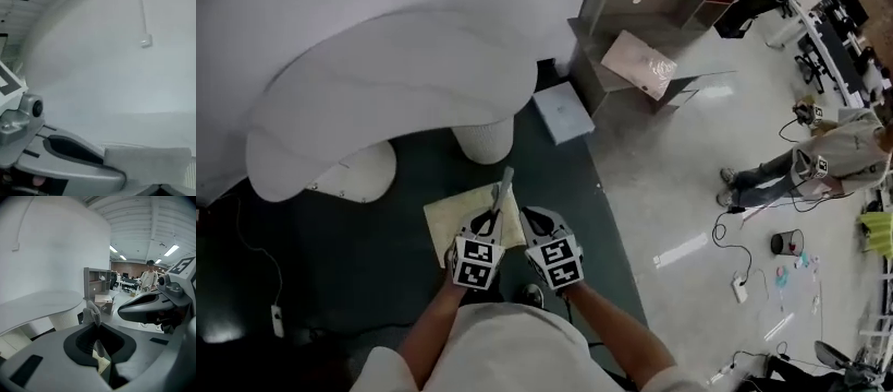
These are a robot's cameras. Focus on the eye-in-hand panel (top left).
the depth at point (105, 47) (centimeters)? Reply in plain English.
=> Point (105, 47) appears at a camera distance of 126.0cm.
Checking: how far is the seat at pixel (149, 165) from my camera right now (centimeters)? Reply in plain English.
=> Looking through the camera, the seat at pixel (149, 165) is about 12.5cm away.
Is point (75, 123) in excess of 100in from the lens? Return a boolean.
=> False
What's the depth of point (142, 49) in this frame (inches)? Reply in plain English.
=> Point (142, 49) appears at a camera distance of 38.6in.
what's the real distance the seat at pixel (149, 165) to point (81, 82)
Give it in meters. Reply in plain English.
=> The 3D distance between the seat at pixel (149, 165) and point (81, 82) comes to 1.505m.
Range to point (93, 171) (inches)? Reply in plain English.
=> Measured from the camera, point (93, 171) is 4.4in away.
